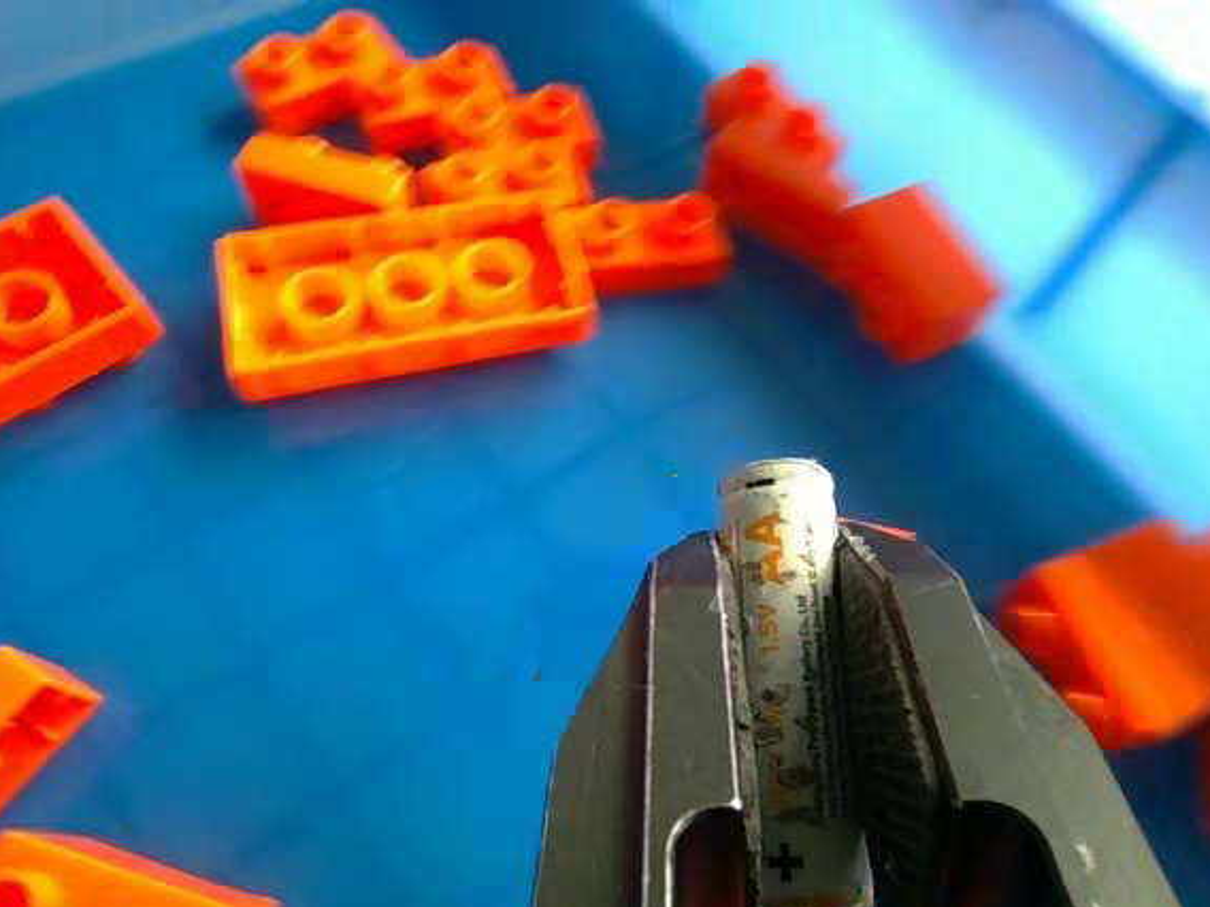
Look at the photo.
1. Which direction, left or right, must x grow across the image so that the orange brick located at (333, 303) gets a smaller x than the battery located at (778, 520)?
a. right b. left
a. right
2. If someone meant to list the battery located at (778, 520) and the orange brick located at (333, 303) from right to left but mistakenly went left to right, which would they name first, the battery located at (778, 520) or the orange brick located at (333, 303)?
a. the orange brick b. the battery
a. the orange brick
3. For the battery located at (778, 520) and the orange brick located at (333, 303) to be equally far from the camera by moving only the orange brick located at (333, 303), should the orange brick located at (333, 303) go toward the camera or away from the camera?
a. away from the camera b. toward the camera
b. toward the camera
